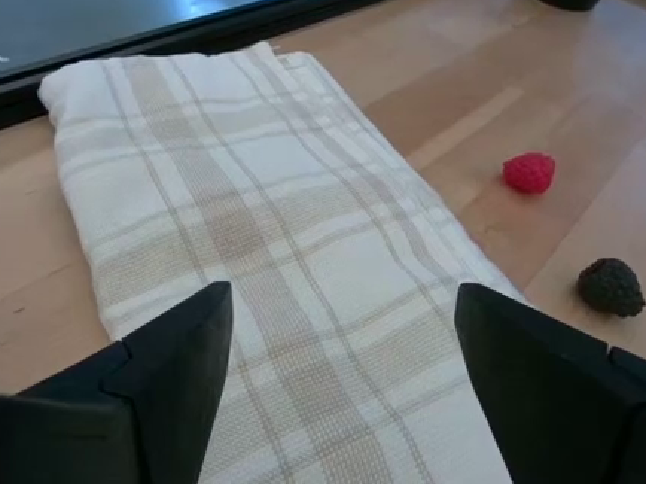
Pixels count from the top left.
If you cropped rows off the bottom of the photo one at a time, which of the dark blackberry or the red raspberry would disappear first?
The dark blackberry.
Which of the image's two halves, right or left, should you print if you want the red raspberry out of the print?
Left.
